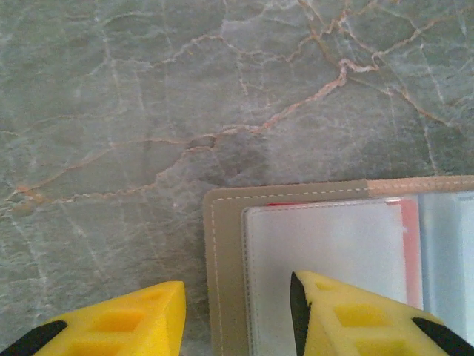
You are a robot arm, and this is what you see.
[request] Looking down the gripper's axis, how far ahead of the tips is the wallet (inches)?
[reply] 0.6 inches
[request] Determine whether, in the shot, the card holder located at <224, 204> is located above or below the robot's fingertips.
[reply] above
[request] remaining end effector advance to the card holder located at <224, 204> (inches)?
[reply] 0.9 inches
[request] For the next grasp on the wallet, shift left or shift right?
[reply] right
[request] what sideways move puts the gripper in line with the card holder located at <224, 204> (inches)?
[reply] left: 0.2 inches
